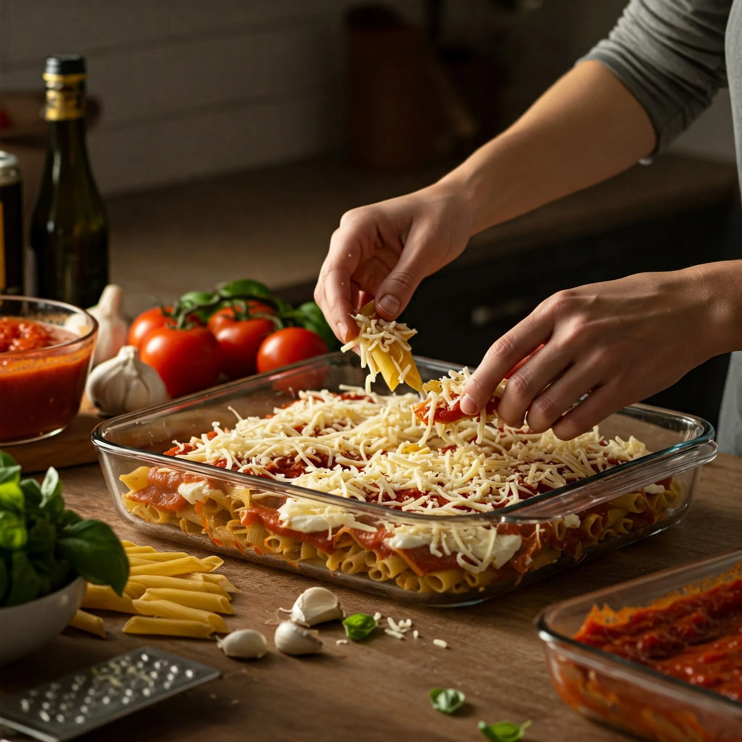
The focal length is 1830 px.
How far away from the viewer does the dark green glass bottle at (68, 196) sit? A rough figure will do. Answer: About 159 cm
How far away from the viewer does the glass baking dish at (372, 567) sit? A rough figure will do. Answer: About 110 cm
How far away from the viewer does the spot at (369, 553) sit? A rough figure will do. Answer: About 110 cm
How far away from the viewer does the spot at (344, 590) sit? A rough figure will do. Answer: About 112 cm
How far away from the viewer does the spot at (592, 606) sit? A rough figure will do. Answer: About 98 cm
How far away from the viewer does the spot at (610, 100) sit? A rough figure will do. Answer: About 147 cm
